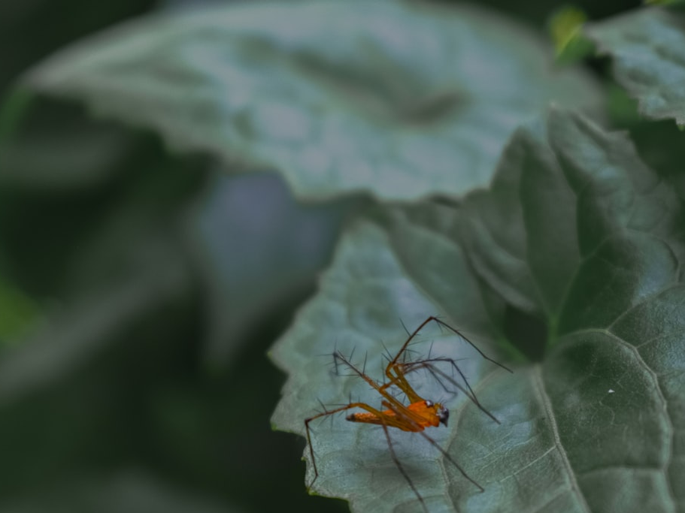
i need the depth for the orange spider at column 401, row 410
Answer in meters. Just the number. Answer: 0.114
Checking: how far is the green leaf at column 591, row 378 from my camera right now in meters? Just the number. Answer: 0.107
Tell me how far into the scene the spot at column 235, row 104 sits, measured from the camera. Answer in meters. Just the number. Answer: 0.149
Depth of the spot at column 355, row 417 from the viewer in meters? Just the number. Answer: 0.112
What is the distance between the camera and the spot at column 306, row 411 in meters? Just the number. Answer: 0.108
Let me know whether the spot at column 538, row 216 is farther from the camera than 0.052 metres. (Y/N) Answer: Y
